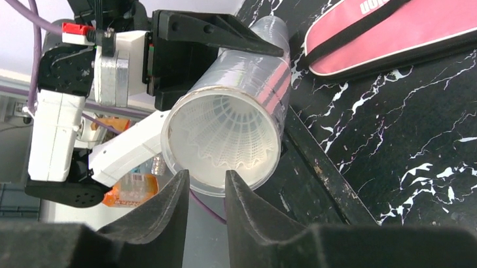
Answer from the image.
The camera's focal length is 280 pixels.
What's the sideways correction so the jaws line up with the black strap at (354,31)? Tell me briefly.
Just about 18.9 centimetres to the right.
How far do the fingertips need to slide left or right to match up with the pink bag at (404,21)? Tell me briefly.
About 22.4 centimetres to the right.
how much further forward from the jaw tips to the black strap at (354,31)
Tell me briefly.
Looks like 26.2 centimetres.
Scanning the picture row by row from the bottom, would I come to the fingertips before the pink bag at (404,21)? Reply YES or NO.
YES.
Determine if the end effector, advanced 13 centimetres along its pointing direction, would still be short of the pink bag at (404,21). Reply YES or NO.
YES
